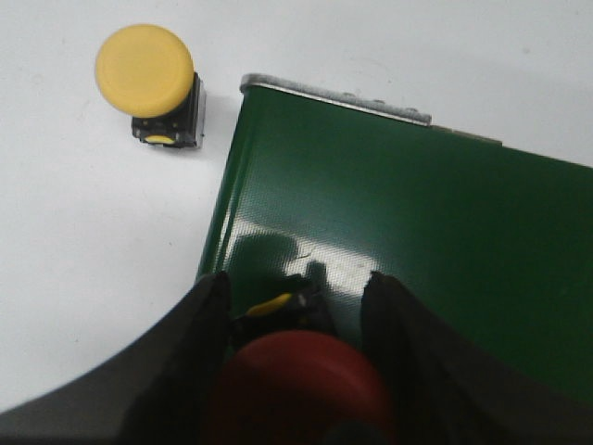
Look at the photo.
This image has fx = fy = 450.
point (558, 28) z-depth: 279 millimetres
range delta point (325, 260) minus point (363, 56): -84 millimetres
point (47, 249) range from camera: 241 millimetres
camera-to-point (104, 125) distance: 251 millimetres
